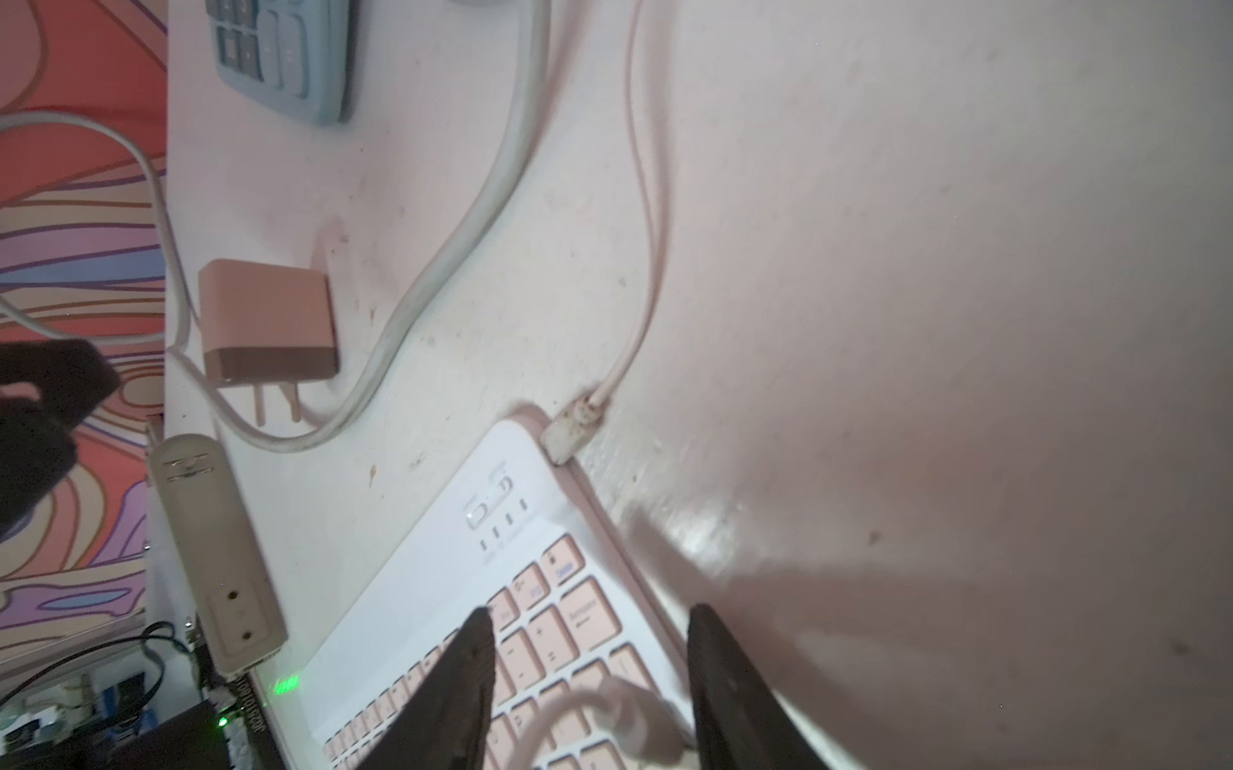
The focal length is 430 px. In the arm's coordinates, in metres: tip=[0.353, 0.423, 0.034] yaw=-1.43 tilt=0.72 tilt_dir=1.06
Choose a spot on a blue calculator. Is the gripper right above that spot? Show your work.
Blue calculator: at (276, 41)
Where the gripper would land: (637, 596)
Offset right in the image: about -0.149 m
Offset up in the image: about 0.170 m
Image right, in the arm's axes = (cos(yaw), sin(yaw)) = (cos(-1.43), sin(-1.43)) = (0.140, -0.990)
Image up, in the arm's axes = (-sin(yaw), cos(yaw)) = (0.990, 0.140)
Move = offset right * image right + offset up * image up = -0.149 * (0.140, -0.990) + 0.170 * (0.990, 0.140) = (0.147, 0.171) m
Goal = tip + move = (0.353, 0.423) + (0.147, 0.171) = (0.500, 0.594) m
Length of the move = sqrt(0.147^2 + 0.171^2) = 0.225 m
Lined up (within 0.02 m)? 0.225 >= 0.02, so no
